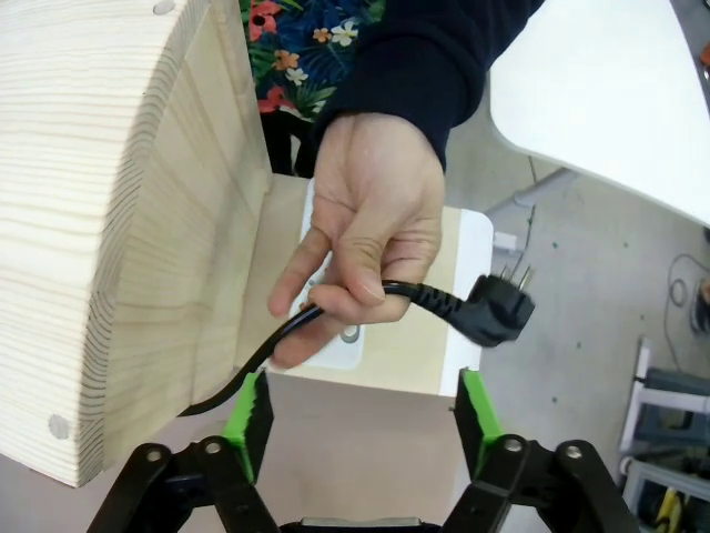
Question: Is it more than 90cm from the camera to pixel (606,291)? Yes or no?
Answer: Yes

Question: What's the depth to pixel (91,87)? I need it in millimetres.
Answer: 103mm

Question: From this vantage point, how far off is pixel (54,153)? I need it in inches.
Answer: 3.9in

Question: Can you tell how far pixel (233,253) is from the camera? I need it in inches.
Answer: 11.8in

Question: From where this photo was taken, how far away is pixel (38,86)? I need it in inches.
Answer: 3.9in

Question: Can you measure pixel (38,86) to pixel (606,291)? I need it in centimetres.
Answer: 178.7cm

